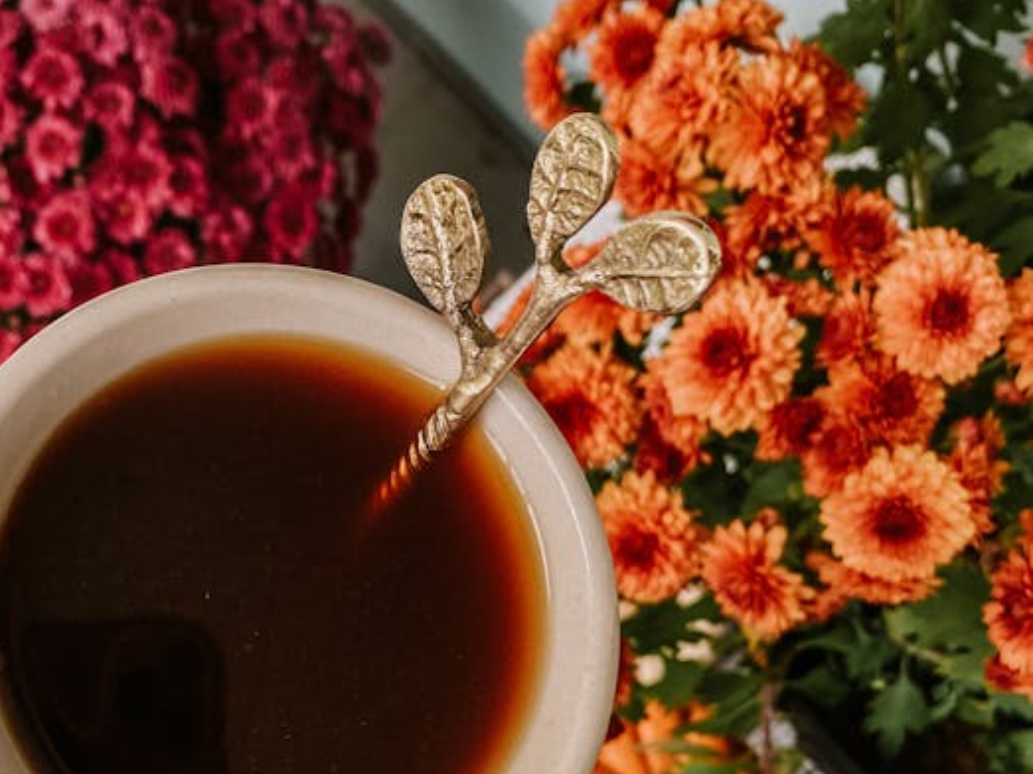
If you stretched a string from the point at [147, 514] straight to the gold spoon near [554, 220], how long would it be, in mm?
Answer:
68
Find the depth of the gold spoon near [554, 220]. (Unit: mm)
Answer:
248
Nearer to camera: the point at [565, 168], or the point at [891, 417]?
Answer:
point at [565, 168]
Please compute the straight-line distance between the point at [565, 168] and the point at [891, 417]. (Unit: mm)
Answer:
81
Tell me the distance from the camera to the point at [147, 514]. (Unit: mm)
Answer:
268
